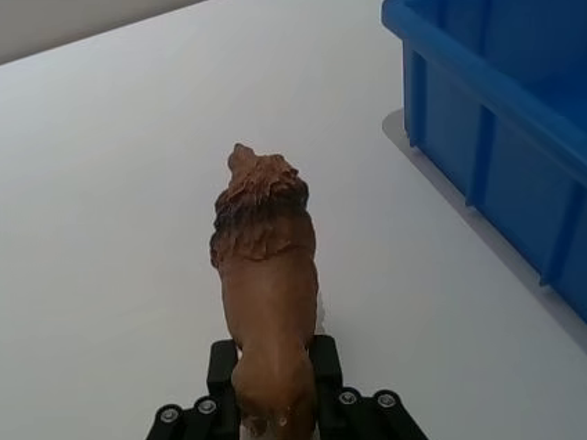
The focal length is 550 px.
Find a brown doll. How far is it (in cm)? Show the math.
Location: (262, 245)
Endpoints: (225, 308), (316, 303)
Span in the image = sqrt((316 - 225)**2 + (308 - 303)**2) = 91 px
Actual span ~ 2.8 cm
Depth = focal length * actual span / span in the image = 550 * 2.8 / 91 = 16.9 cm
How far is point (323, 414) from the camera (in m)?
0.15
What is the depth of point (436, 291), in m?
0.21
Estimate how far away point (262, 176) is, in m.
0.17
